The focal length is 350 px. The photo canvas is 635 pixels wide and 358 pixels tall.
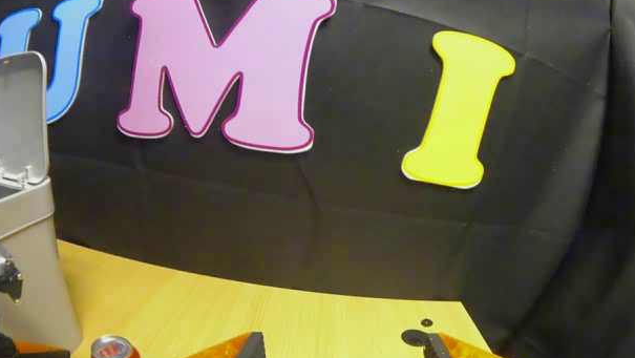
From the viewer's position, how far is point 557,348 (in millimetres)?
541

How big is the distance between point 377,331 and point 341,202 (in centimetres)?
28.5

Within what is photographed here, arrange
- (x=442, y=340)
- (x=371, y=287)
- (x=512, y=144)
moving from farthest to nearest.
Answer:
(x=371, y=287)
(x=512, y=144)
(x=442, y=340)

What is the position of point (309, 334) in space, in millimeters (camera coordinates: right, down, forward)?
(-18, 307, 527)

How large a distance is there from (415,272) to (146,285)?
563mm

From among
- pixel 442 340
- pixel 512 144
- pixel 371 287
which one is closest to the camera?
pixel 442 340

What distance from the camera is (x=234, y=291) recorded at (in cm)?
63.1

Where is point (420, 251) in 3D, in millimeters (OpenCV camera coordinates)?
(208, 165, 639)

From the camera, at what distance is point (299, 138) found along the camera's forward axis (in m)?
0.549

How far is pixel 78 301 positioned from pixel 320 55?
0.655 meters

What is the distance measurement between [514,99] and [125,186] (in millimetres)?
771

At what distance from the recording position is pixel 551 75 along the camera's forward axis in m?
0.511

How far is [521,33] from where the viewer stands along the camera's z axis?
488 millimetres

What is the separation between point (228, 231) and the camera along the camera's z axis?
0.627 meters

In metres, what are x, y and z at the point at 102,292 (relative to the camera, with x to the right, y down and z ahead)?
(-0.423, 0.237, 0.516)

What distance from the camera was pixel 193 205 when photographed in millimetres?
605

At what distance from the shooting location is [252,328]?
519 mm

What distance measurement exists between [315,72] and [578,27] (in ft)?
1.909

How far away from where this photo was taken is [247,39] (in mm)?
488

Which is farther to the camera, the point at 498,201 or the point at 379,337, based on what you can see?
the point at 498,201

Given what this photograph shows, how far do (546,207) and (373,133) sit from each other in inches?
17.08

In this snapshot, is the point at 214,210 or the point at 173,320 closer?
the point at 173,320

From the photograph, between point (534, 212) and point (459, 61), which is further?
point (534, 212)
